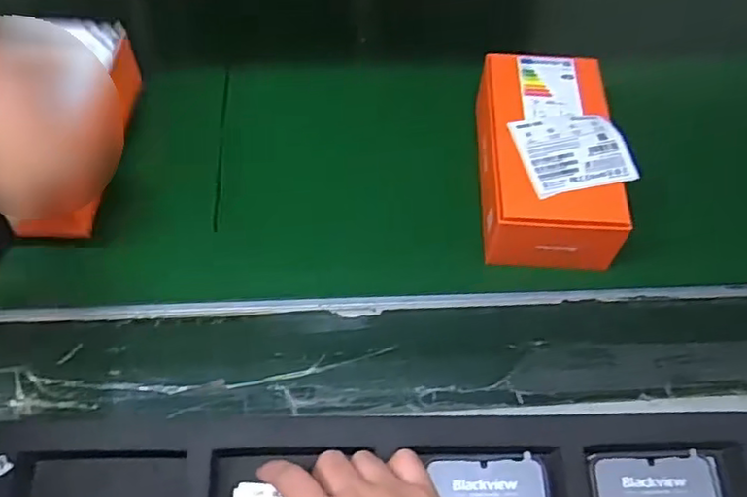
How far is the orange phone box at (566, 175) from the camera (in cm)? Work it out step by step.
Opposite edges: (557, 56), (557, 268)
True span ≈ 17.9 cm
Apparent span = 268 − 56 = 212 px
Focal length ≈ 630 px
Distance = focal length × true span ÷ apparent span = 630 × 17.9 ÷ 212 = 53.2 cm
